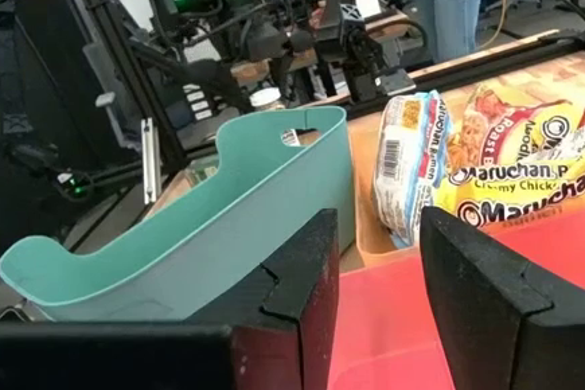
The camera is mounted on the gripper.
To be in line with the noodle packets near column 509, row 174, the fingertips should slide 9.1cm to the right.
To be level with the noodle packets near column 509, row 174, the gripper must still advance 15.9cm.
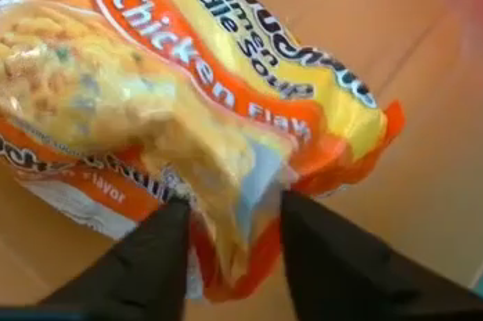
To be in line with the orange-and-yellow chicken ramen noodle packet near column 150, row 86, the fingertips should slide 2.0cm to the left.
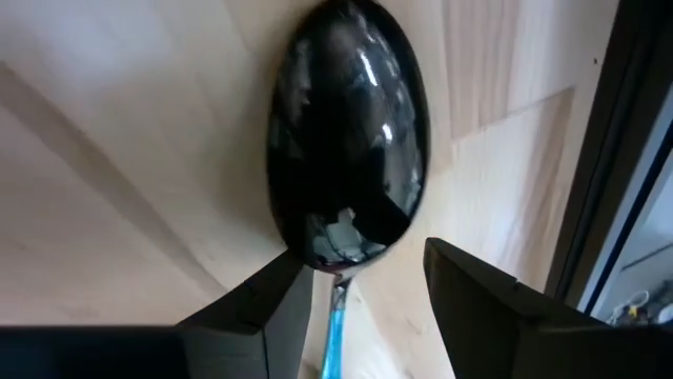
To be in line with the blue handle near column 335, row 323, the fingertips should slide 1.2cm to the left.
